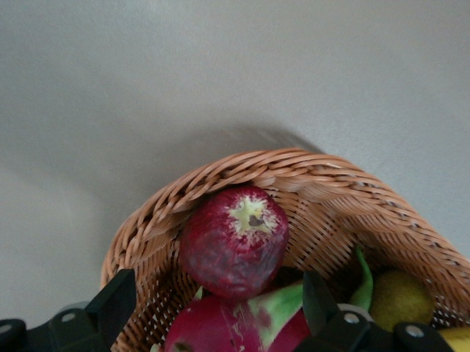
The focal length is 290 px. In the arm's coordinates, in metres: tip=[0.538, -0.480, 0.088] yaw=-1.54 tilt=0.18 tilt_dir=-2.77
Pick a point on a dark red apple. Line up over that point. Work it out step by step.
Dark red apple: at (233, 242)
Where the gripper would land: (219, 282)
Error right in the picture: about 0.009 m
Error up in the picture: about 0.026 m
Picture right, in the arm's axes = (cos(yaw), sin(yaw)) = (cos(-1.54), sin(-1.54)) = (0.031, -1.000)
Picture up, in the arm's axes = (-sin(yaw), cos(yaw)) = (1.000, 0.031)
Move = error right * picture right + error up * picture up = 0.009 * (0.031, -1.000) + 0.026 * (1.000, 0.031) = (0.026, -0.008) m
Goal = tip + move = (0.538, -0.480) + (0.026, -0.008) = (0.564, -0.488) m
Length of the move = sqrt(0.026^2 + (-0.008)^2) = 0.027 m
Lined up to begin with (within 0.02 m)? 0.027 >= 0.02, so no
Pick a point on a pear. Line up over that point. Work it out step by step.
Pear: at (400, 298)
Where the gripper would land: (219, 282)
Error right in the picture: about 0.137 m
Error up in the picture: about -0.044 m
Picture right, in the arm's axes = (cos(yaw), sin(yaw)) = (cos(-1.54), sin(-1.54)) = (0.031, -1.000)
Picture up, in the arm's axes = (-sin(yaw), cos(yaw)) = (1.000, 0.031)
Move = error right * picture right + error up * picture up = 0.137 * (0.031, -1.000) + (-0.044) * (1.000, 0.031) = (-0.040, -0.138) m
Goal = tip + move = (0.538, -0.480) + (-0.040, -0.138) = (0.498, -0.618) m
Length of the move = sqrt((-0.040)^2 + (-0.138)^2) = 0.144 m
Lined up to begin with (within 0.02 m)? 0.144 >= 0.02, so no
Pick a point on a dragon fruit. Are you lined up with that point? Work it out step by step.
Dragon fruit: at (220, 330)
Where the gripper would land: (219, 282)
Error right in the picture: about 0.000 m
Error up in the picture: about -0.038 m
Picture right, in the arm's axes = (cos(yaw), sin(yaw)) = (cos(-1.54), sin(-1.54)) = (0.031, -1.000)
Picture up, in the arm's axes = (-sin(yaw), cos(yaw)) = (1.000, 0.031)
Move = error right * picture right + error up * picture up = 0.000 * (0.031, -1.000) + (-0.038) * (1.000, 0.031) = (-0.038, -0.001) m
Goal = tip + move = (0.538, -0.480) + (-0.038, -0.001) = (0.500, -0.481) m
Length of the move = sqrt((-0.038)^2 + (-0.001)^2) = 0.038 m
Lined up (within 0.02 m)? 0.038 >= 0.02, so no
